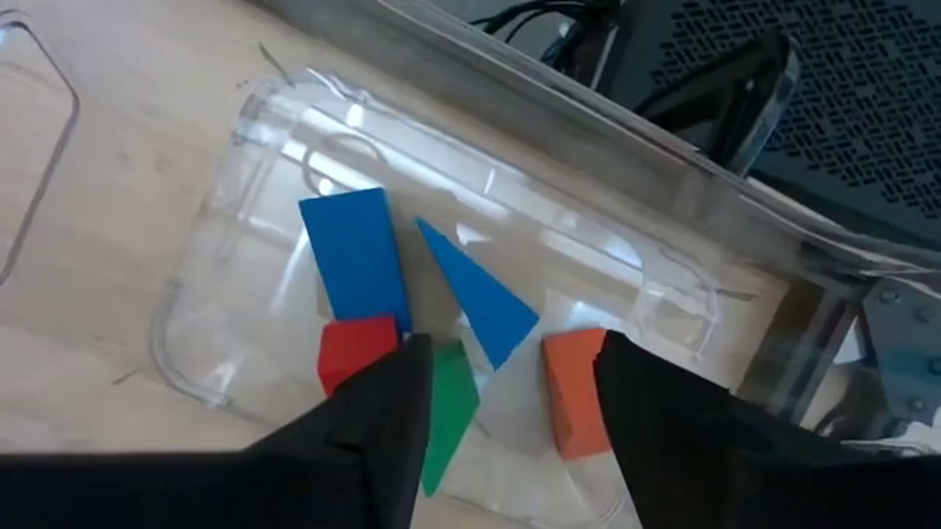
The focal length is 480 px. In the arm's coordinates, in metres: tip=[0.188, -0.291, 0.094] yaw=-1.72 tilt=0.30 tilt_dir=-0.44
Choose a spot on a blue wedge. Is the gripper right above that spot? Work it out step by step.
Blue wedge: pixel (478, 301)
Spot straight below the gripper: (482, 303)
Offset right in the picture ~ -0.001 m
Offset up in the picture ~ 0.001 m
Picture right, in the arm's axes = (cos(yaw), sin(yaw)) = (cos(-1.72), sin(-1.72)) = (-0.149, -0.989)
Picture up, in the arm's axes = (-sin(yaw), cos(yaw)) = (0.989, -0.149)
Move = offset right * picture right + offset up * picture up = -0.001 * (-0.149, -0.989) + 0.001 * (0.989, -0.149) = (0.001, 0.001) m
Target = tip + move = (0.188, -0.291) + (0.001, 0.001) = (0.189, -0.290) m
Length of the move = sqrt(0.001**2 + 0.001**2) = 0.001 m
Lined up (within 0.02 m)? 0.001 < 0.02, so yes
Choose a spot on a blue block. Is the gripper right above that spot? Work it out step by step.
Blue block: pixel (353, 250)
Spot straight below the gripper: (482, 303)
Offset right in the picture ~ -0.049 m
Offset up in the picture ~ 0.020 m
Picture right, in the arm's axes = (cos(yaw), sin(yaw)) = (cos(-1.72), sin(-1.72)) = (-0.149, -0.989)
Picture up, in the arm's axes = (-sin(yaw), cos(yaw)) = (0.989, -0.149)
Move = offset right * picture right + offset up * picture up = -0.049 * (-0.149, -0.989) + 0.020 * (0.989, -0.149) = (0.027, 0.045) m
Target = tip + move = (0.188, -0.291) + (0.027, 0.045) = (0.215, -0.246) m
Length of the move = sqrt(0.027**2 + 0.045**2) = 0.052 m
Lined up (within 0.02 m)? 0.052 >= 0.02, so no
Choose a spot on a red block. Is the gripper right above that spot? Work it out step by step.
Red block: pixel (356, 354)
Spot straight below the gripper: (482, 303)
Offset right in the picture ~ -0.048 m
Offset up in the picture ~ -0.020 m
Picture right, in the arm's axes = (cos(yaw), sin(yaw)) = (cos(-1.72), sin(-1.72)) = (-0.149, -0.989)
Picture up, in the arm's axes = (-sin(yaw), cos(yaw)) = (0.989, -0.149)
Move = offset right * picture right + offset up * picture up = -0.048 * (-0.149, -0.989) + (-0.020) * (0.989, -0.149) = (-0.013, 0.050) m
Target = tip + move = (0.188, -0.291) + (-0.013, 0.050) = (0.175, -0.241) m
Length of the move = sqrt((-0.013)**2 + 0.050**2) = 0.052 m
Lined up (within 0.02 m)? 0.052 >= 0.02, so no
